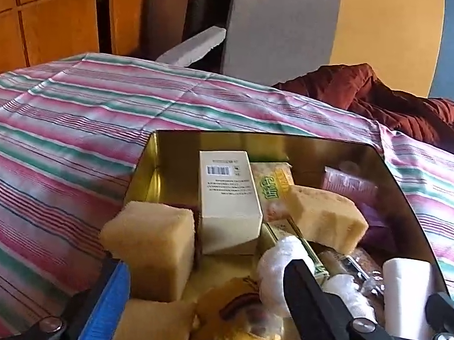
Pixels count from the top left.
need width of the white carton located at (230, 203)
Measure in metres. about 0.051 metres
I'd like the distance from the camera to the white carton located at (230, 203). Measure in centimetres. about 26.2 centimetres
